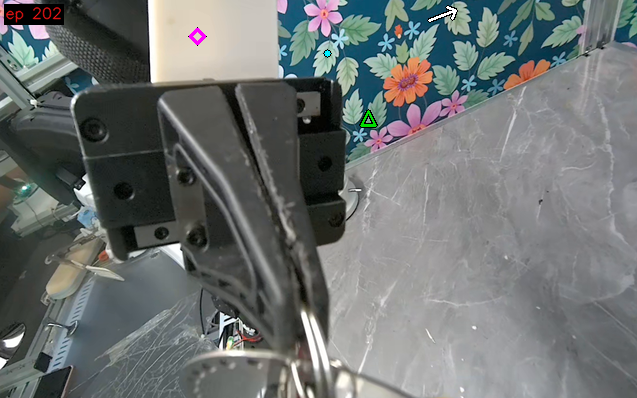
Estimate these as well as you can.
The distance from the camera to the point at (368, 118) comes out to 724 mm.
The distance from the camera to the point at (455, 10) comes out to 632 mm.
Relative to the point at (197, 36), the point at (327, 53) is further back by 515 mm.
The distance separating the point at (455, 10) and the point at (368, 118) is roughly 240 mm.
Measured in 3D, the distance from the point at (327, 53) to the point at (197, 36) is 558 mm.
